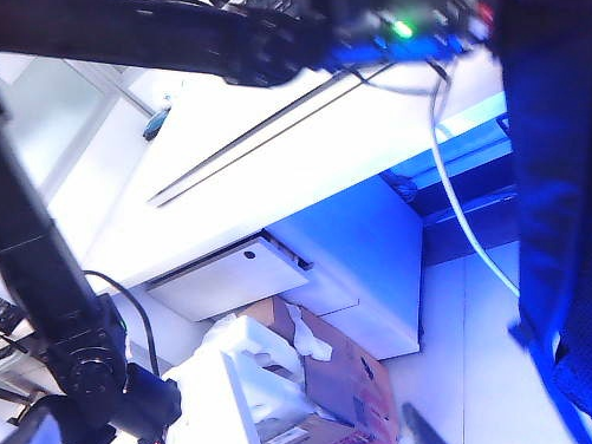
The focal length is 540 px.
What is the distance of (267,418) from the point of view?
105.8cm

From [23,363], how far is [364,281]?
0.939 m

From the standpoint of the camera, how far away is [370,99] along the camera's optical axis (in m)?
0.703

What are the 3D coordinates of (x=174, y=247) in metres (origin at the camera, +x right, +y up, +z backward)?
(-0.199, -0.041, -0.874)

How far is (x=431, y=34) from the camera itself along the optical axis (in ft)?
1.266

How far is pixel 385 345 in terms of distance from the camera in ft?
4.284

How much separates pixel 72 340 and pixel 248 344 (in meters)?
0.609

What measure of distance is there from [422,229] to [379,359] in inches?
15.67

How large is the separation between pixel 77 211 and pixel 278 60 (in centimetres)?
93.2

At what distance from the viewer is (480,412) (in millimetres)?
1139

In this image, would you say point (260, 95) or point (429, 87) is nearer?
point (429, 87)

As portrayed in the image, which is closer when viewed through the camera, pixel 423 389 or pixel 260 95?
pixel 260 95

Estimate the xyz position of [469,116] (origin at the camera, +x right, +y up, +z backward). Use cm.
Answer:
(18.0, 11.0, -55.9)

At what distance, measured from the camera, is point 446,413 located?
46.87 inches

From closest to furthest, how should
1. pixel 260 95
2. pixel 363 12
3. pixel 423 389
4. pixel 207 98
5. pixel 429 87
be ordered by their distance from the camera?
pixel 363 12
pixel 429 87
pixel 260 95
pixel 207 98
pixel 423 389

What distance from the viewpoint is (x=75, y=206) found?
3.971 ft

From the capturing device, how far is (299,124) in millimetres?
810

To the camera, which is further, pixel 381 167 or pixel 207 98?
pixel 207 98

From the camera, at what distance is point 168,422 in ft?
1.776

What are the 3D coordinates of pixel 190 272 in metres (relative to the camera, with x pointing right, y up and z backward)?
(-0.220, -0.105, -1.124)

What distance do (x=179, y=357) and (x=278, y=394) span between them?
331 millimetres

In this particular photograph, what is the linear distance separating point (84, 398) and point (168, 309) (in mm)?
779

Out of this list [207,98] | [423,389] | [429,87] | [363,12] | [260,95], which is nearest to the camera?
[363,12]
